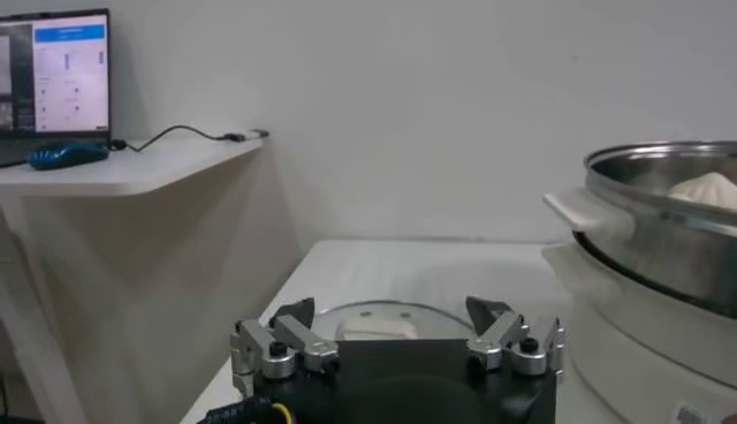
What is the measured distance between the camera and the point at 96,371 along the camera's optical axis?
104.9 centimetres

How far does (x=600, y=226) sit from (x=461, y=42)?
1.473ft

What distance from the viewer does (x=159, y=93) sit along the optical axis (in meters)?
0.768

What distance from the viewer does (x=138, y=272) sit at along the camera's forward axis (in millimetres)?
909

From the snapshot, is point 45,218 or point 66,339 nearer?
point 45,218

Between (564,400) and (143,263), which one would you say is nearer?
(564,400)

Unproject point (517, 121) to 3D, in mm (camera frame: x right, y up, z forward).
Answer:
(253, 163, 655)

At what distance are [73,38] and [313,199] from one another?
0.568 metres

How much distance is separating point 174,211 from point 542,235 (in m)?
0.773

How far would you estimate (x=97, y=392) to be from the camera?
1.075 meters

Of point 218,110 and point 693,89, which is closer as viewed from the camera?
point 693,89

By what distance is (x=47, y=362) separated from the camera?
0.857 meters

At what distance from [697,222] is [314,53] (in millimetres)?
618

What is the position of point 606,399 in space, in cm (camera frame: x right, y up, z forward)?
(21.9, -17.2, 35.1)

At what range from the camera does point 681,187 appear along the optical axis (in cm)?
39.3

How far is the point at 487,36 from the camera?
2.043 ft

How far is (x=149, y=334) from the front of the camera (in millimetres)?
966
